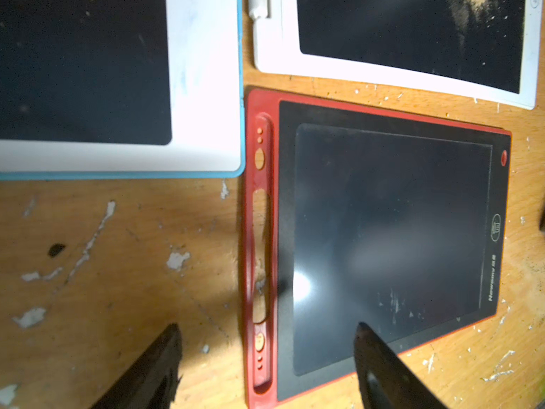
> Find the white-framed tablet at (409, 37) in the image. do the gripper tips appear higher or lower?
lower
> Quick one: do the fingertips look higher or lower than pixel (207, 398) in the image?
higher
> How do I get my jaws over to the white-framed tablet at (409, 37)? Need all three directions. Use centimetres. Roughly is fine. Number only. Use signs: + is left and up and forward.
(-9, +11, +10)
